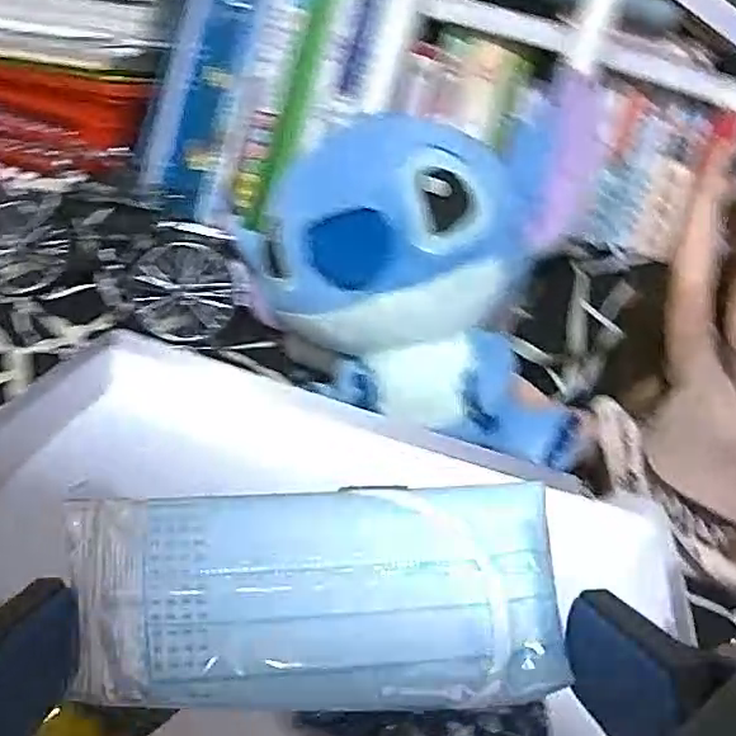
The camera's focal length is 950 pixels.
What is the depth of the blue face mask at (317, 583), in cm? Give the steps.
Real span ≈ 3.6 cm
Opposite edges: (314, 494), (322, 709)
Span in pixels = sqrt((322 - 314)^2 + (709 - 494)^2) = 215 px
Distance from the camera = focal length * real span / span in pixels = 950 * 3.6 / 215 = 15.9 cm
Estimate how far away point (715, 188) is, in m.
0.446
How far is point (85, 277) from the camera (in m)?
0.601
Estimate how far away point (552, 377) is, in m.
0.566
